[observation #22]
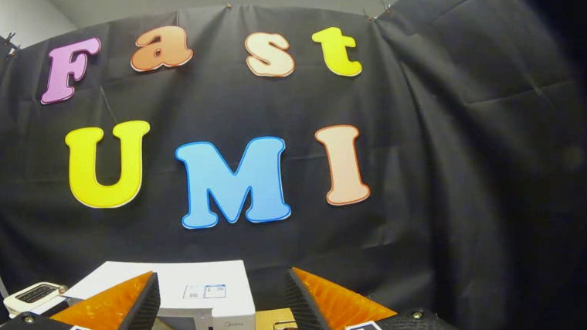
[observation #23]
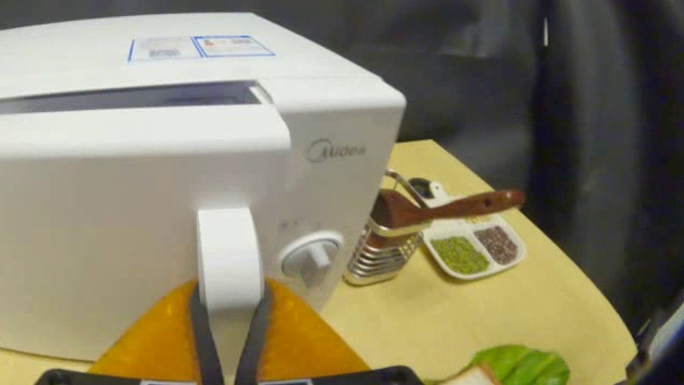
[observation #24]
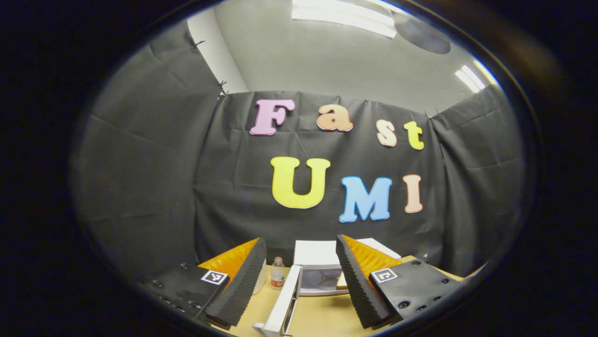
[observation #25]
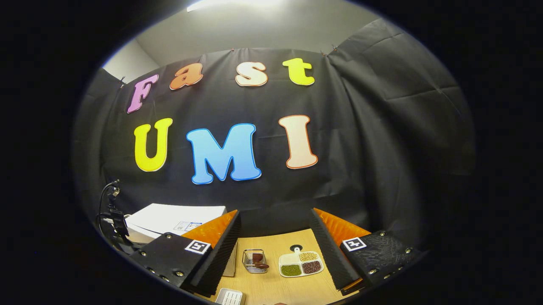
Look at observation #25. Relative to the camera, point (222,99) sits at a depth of 62.3 centimetres.
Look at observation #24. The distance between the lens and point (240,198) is 81.3 centimetres.
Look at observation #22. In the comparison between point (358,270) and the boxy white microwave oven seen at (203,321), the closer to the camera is the boxy white microwave oven seen at (203,321).
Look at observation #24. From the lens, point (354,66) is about 152.1 centimetres away.
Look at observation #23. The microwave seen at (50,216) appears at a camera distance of 10.3 centimetres.
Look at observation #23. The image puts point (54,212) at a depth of 10.3 centimetres.
